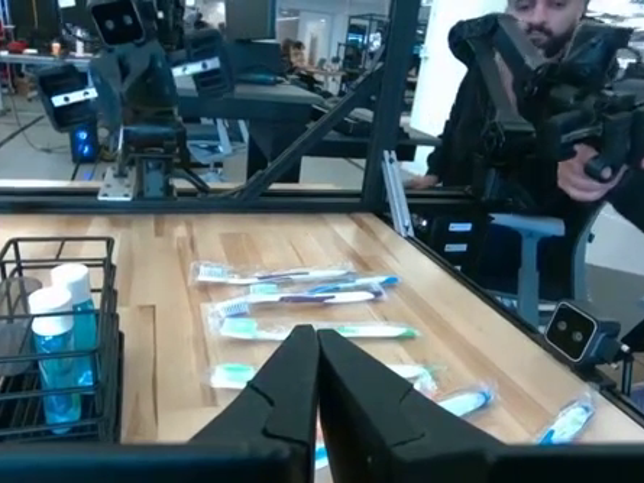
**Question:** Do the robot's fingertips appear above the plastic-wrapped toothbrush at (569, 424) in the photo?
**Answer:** Yes.

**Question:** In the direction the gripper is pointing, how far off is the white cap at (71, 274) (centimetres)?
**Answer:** It's 16.7 cm.

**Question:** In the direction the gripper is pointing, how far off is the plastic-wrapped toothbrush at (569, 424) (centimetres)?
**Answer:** It's 18.5 cm.

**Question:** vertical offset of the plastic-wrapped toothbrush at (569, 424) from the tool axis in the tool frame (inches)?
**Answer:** It's 6.8 in down in the gripper's frame.

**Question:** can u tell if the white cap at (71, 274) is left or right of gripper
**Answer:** Left, I think.

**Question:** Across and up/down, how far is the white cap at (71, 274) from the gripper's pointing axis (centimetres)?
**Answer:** Shift 13.3 cm to the left and 4.6 cm down.

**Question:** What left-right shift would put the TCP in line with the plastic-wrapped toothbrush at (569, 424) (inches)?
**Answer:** Best guess: 8.1 in to the right.

